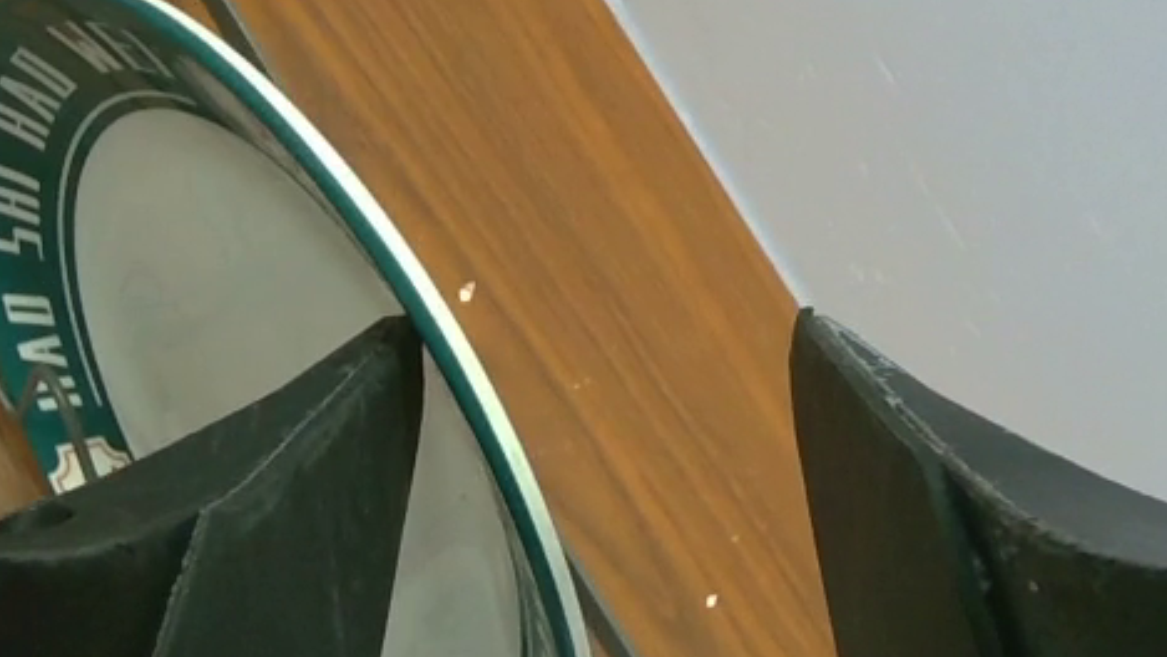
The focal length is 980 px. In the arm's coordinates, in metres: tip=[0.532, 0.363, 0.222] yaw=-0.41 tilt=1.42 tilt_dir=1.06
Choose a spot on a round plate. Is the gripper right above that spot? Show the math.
Round plate: at (172, 327)
Where the gripper would land: (246, 545)
Offset right in the picture: about -0.047 m
Offset up in the picture: about 0.024 m
Picture right, in the arm's axes = (cos(yaw), sin(yaw)) = (cos(-0.41), sin(-0.41)) = (0.917, -0.399)
Picture up, in the arm's axes = (-sin(yaw), cos(yaw)) = (0.399, 0.917)
Move = offset right * picture right + offset up * picture up = -0.047 * (0.917, -0.399) + 0.024 * (0.399, 0.917) = (-0.034, 0.041) m
Target = tip + move = (0.532, 0.363) + (-0.034, 0.041) = (0.498, 0.404) m
Distance to move = sqrt((-0.034)^2 + 0.041^2) = 0.053 m
Lined up (within 0.02 m)? 0.053 >= 0.02, so no
